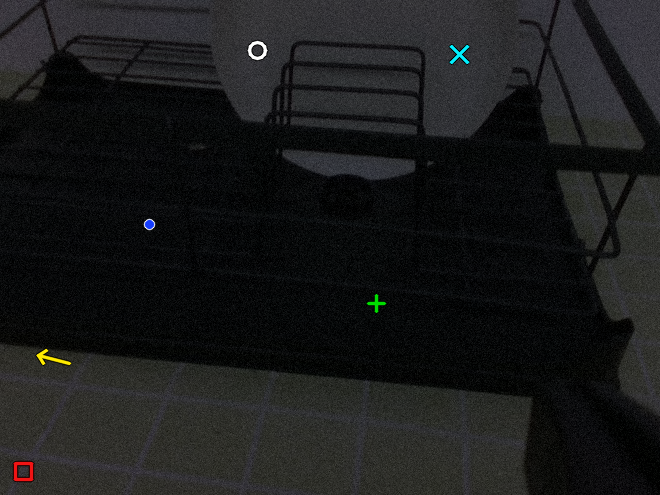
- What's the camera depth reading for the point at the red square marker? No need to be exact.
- 285 mm.
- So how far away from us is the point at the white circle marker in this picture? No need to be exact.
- 385 mm.
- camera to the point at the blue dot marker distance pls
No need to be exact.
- 410 mm.
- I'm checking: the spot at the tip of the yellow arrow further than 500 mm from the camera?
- No.
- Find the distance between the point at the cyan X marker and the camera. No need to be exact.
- 383 mm.
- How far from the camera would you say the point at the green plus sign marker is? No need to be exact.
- 366 mm.
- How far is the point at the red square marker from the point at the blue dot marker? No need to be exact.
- 174 mm.
